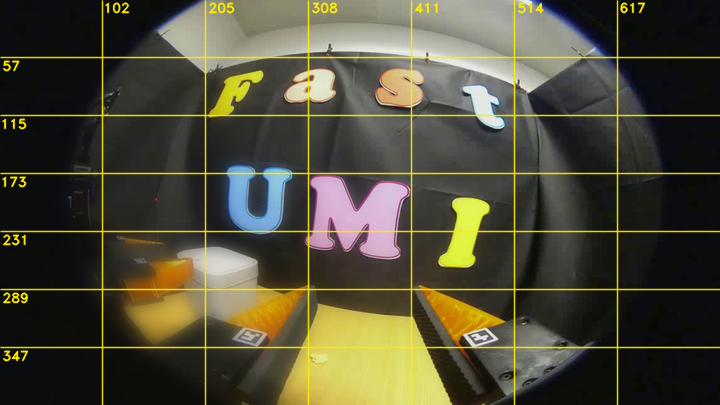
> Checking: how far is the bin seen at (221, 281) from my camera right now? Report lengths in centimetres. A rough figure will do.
36
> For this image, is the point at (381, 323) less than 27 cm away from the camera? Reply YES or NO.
NO
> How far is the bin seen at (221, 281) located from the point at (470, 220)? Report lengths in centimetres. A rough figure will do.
80
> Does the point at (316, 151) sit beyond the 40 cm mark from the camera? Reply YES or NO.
YES
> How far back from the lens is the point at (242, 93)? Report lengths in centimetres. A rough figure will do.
76
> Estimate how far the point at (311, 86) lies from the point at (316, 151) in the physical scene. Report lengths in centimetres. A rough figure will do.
38
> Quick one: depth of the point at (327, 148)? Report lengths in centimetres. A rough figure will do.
73
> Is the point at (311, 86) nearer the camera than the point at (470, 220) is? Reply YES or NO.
NO
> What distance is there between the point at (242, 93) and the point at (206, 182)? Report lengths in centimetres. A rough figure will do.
55
